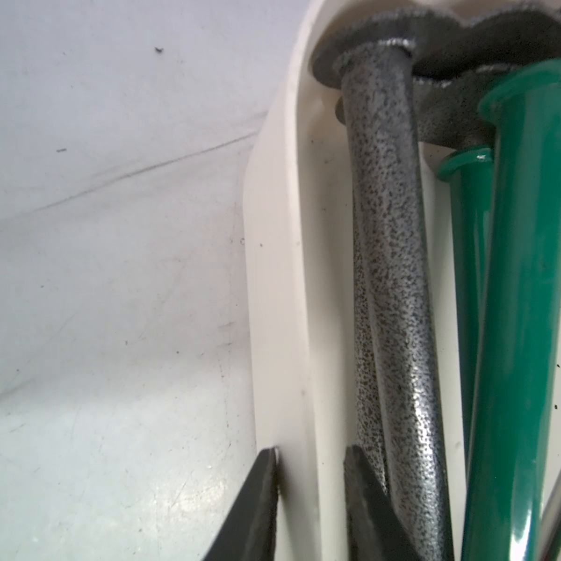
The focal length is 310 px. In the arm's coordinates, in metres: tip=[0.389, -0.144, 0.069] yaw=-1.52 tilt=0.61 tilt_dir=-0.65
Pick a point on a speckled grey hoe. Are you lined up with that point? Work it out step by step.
Speckled grey hoe: at (389, 291)
Spot straight below the gripper: (297, 459)
Error right in the picture ≈ 0.030 m
Error up in the picture ≈ 0.047 m
Picture right, in the arm's axes = (cos(yaw), sin(yaw)) = (cos(-1.52), sin(-1.52)) = (0.051, -0.999)
Picture up, in the arm's axes = (-sin(yaw), cos(yaw)) = (0.999, 0.051)
Move = error right × picture right + error up × picture up = 0.030 × (0.051, -0.999) + 0.047 × (0.999, 0.051) = (0.048, -0.028) m
Goal = tip + move = (0.389, -0.144) + (0.048, -0.028) = (0.437, -0.172) m
Distance to move = √(0.048² + (-0.028)²) = 0.056 m
Lined up (within 0.02 m)? 0.056 ≥ 0.02, so no
